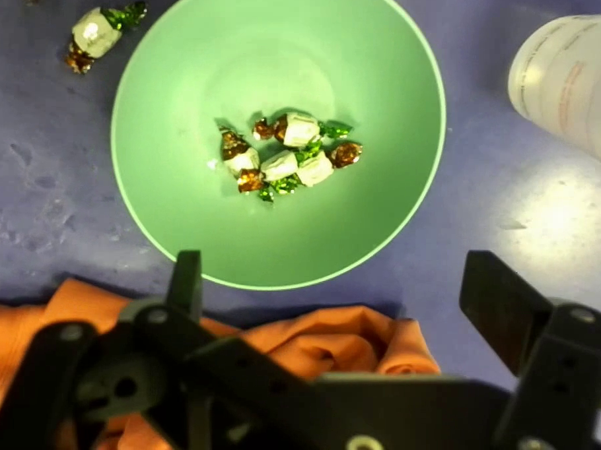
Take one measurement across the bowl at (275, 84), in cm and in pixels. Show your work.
Actual span ≈ 17.0 cm
Edges: (110, 132), (444, 132)
Span in pixels = 444 - 110 = 334 px
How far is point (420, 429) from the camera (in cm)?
8.3
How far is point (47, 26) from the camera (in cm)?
27.2
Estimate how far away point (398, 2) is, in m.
0.28
